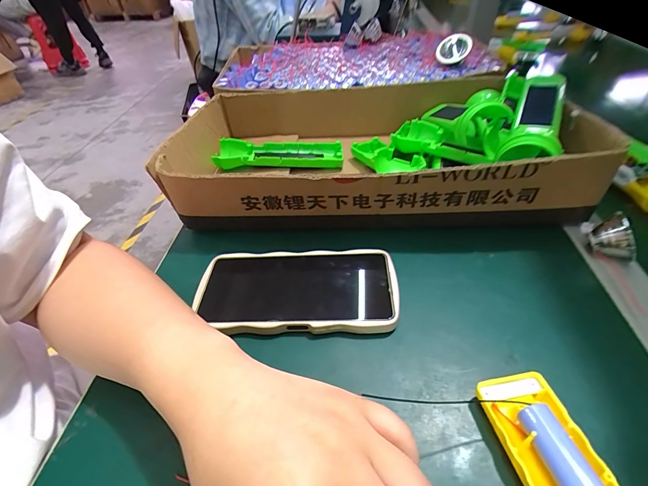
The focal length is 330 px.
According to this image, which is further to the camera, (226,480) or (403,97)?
(403,97)

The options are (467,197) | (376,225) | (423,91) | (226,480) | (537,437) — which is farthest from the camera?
(423,91)

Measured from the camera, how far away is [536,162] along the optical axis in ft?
0.878

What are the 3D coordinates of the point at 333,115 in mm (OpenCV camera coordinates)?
(13, -181, 472)

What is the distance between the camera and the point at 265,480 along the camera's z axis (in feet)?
0.385

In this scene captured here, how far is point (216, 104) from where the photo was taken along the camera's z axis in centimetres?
46.5

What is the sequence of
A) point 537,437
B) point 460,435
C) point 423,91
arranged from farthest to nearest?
point 423,91, point 460,435, point 537,437

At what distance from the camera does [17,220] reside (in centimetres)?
20.9

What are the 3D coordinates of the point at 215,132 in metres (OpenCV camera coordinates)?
(-0.147, -0.149, 0.448)

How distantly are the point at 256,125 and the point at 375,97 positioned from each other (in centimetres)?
17.6

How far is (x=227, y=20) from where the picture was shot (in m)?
1.031

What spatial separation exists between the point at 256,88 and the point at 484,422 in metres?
0.473

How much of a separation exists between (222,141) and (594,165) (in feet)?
1.335

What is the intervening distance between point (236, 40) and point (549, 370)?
117.5cm

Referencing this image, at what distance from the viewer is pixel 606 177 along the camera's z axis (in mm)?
282

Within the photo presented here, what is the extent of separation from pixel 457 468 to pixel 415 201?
20.6 centimetres

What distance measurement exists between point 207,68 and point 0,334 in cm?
118.1

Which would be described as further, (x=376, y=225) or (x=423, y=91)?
(x=423, y=91)

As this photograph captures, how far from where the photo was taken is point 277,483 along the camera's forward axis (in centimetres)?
11.5

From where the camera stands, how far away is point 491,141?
1.037 ft

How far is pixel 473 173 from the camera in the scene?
0.276m

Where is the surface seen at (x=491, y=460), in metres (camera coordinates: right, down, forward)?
(0.098, 0.127, 0.195)

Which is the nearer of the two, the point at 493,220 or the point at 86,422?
the point at 86,422
